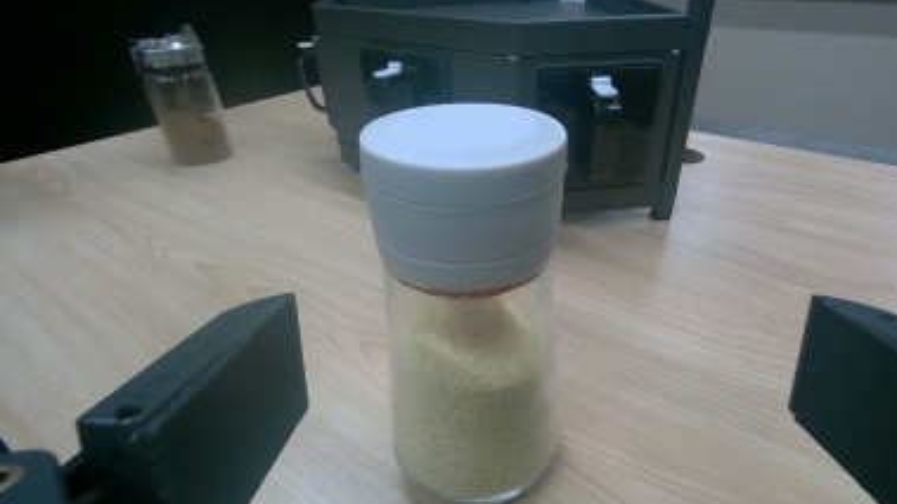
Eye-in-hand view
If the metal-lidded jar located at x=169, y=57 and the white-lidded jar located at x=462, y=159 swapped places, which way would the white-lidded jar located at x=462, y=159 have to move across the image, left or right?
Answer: left
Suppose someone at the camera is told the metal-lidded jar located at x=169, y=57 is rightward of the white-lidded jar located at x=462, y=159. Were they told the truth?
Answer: no
